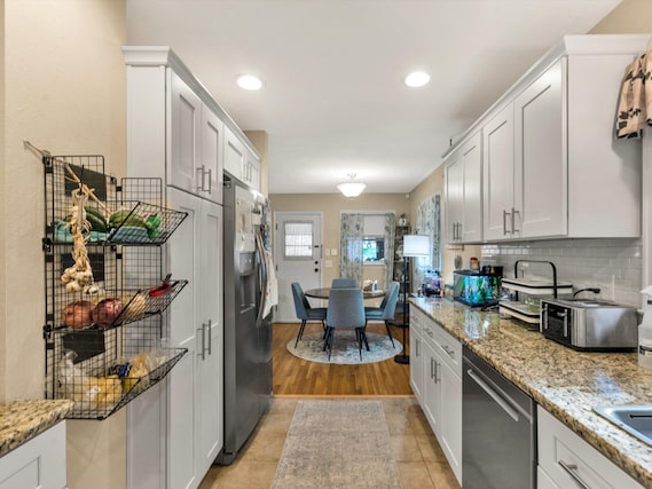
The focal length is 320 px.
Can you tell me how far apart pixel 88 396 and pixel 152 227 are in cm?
58

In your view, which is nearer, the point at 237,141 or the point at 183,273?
the point at 183,273

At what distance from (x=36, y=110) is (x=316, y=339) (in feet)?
14.3

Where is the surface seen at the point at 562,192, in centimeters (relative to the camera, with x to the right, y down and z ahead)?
(107, -23, 141)

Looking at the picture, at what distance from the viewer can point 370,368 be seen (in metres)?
3.68

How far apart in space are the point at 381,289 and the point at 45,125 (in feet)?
19.0

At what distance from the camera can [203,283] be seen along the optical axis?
1.77m

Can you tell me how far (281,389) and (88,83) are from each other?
282cm

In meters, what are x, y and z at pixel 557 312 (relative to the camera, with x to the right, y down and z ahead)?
(1.11, 0.32, 1.48)

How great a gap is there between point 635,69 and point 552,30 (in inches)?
21.7

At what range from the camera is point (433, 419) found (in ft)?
7.09

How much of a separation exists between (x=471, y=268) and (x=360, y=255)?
336 cm

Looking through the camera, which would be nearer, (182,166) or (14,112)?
(14,112)

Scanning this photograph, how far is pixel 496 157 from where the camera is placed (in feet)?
6.54

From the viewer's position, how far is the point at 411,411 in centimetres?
269

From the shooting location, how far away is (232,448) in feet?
6.89

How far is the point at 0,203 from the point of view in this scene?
3.15 ft

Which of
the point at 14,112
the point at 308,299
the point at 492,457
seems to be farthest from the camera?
the point at 308,299

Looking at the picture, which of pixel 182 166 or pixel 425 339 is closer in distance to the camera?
pixel 182 166

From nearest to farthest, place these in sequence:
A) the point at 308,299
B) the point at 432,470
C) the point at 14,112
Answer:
1. the point at 14,112
2. the point at 432,470
3. the point at 308,299

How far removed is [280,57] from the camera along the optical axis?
1942mm

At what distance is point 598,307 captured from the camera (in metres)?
1.35

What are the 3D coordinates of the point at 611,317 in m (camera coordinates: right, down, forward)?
(1.23, 0.32, 1.33)
